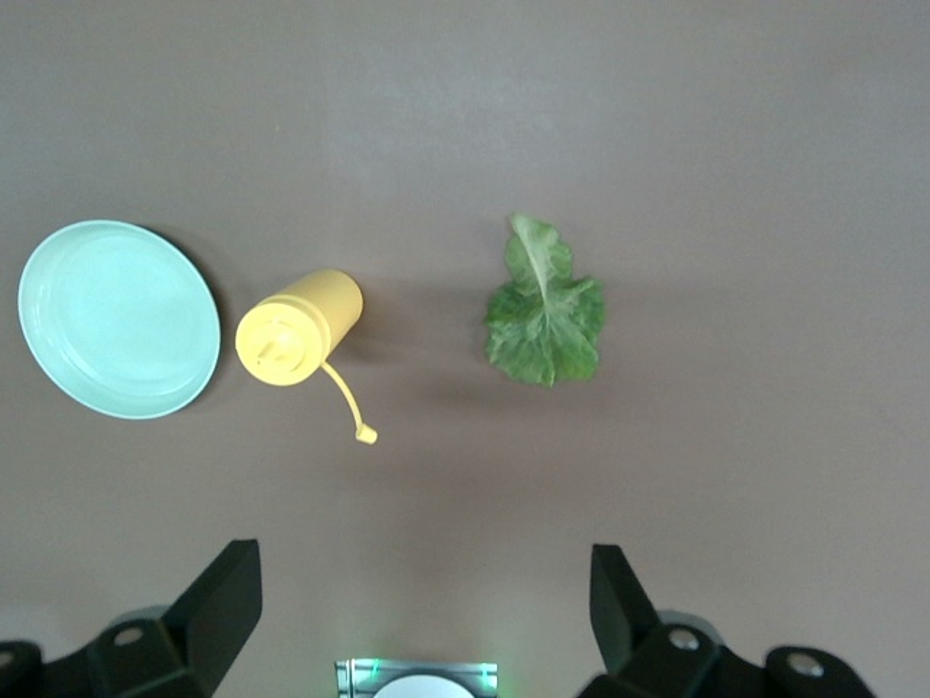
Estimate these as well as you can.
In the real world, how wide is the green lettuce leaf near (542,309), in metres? 0.111 m.
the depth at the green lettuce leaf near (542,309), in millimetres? 532 mm.
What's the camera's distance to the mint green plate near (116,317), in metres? 0.563 m.
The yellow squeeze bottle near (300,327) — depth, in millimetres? 394 mm.
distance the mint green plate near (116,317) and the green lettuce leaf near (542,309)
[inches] 16.8 in.
